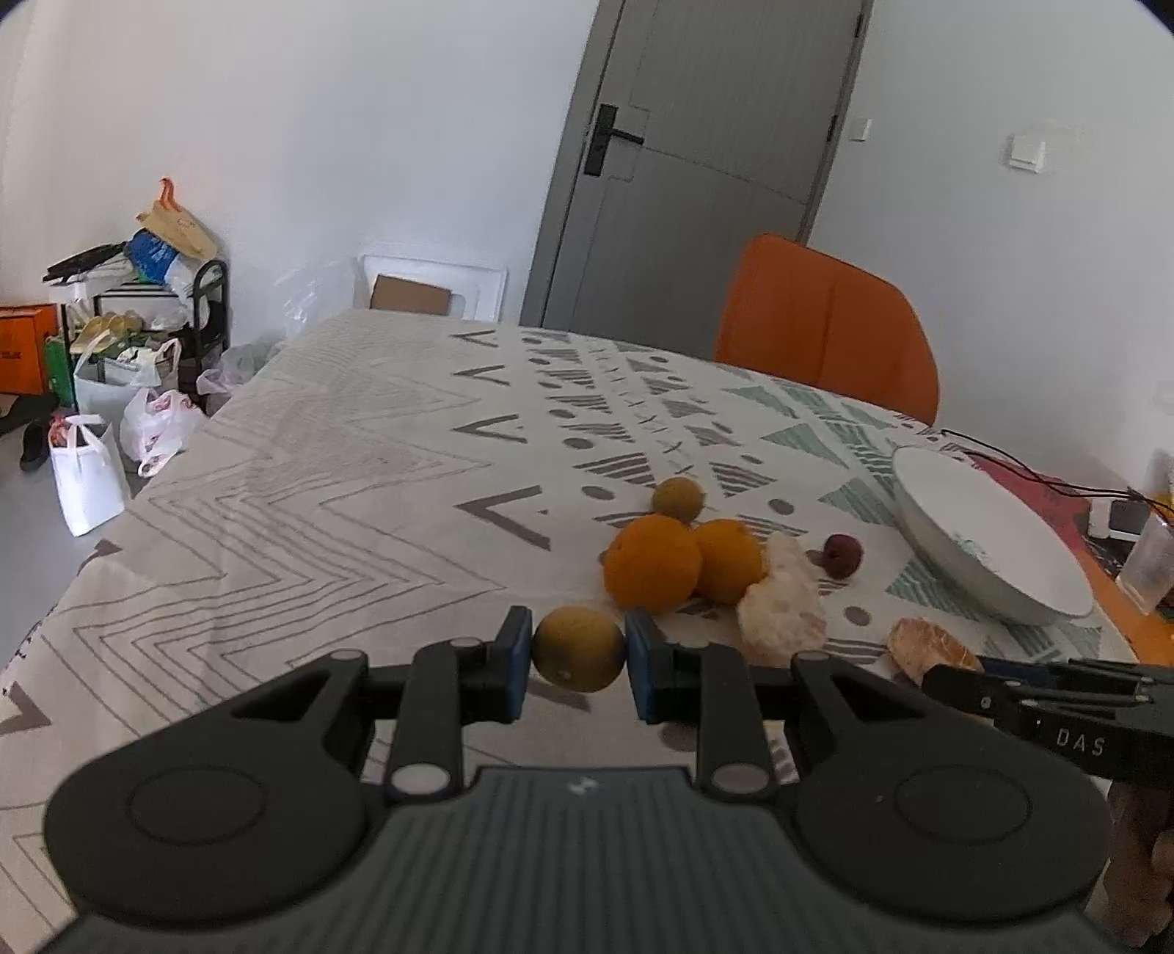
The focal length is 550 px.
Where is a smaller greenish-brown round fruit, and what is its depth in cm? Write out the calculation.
Pixel: (679, 497)
Opposite edges: (655, 489), (703, 506)
Size in the image = sqrt((703 - 655)**2 + (506 - 489)**2) = 51 px
Actual size ~ 2.7 cm
Distance = focal length * actual size / size in the image = 550 * 2.7 / 51 = 29.1 cm
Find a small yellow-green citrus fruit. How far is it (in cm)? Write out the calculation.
Pixel: (578, 646)
Opposite edges: (566, 689), (592, 609)
Size in the image = sqrt((592 - 566)**2 + (689 - 609)**2) = 84 px
Actual size ~ 2.1 cm
Distance = focal length * actual size / size in the image = 550 * 2.1 / 84 = 13.8 cm
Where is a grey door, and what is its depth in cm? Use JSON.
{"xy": [704, 161], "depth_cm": 145.7}
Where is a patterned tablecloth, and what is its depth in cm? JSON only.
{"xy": [329, 497], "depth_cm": 23.2}
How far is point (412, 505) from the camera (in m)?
0.242
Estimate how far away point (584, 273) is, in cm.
161.3
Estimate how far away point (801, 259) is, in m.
0.788
